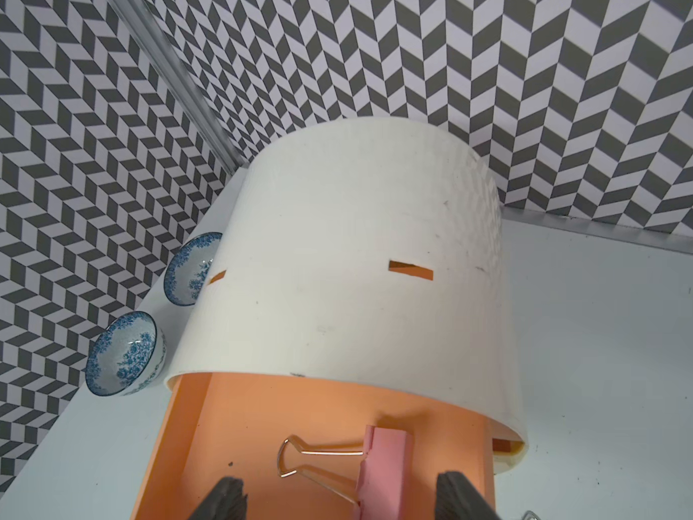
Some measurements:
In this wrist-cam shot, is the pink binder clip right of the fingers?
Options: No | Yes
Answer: Yes
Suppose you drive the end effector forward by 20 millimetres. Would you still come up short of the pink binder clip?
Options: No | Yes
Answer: Yes
